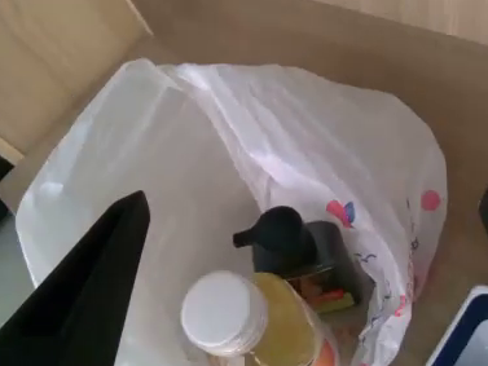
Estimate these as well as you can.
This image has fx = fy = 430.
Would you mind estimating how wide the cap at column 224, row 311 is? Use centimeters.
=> 4.2 centimeters
